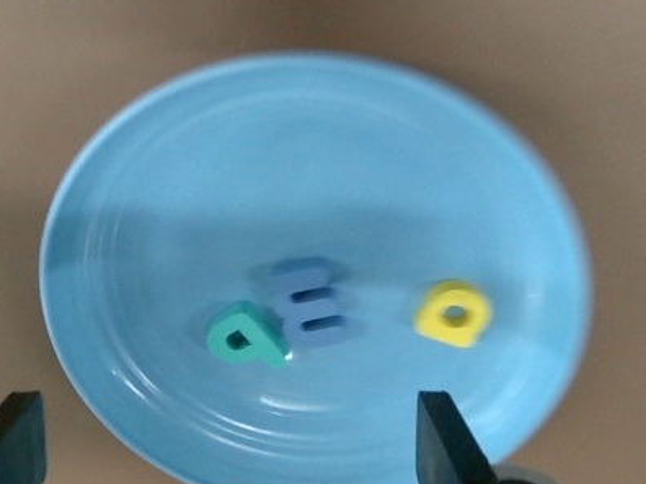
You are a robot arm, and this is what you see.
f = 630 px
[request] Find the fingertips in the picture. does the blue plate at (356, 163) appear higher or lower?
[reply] higher
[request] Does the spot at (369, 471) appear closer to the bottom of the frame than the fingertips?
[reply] yes
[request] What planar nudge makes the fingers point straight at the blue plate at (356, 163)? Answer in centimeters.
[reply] right: 4.0 centimeters; up: 5.7 centimeters
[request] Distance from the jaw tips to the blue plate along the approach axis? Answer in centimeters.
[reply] around 7.0 centimeters
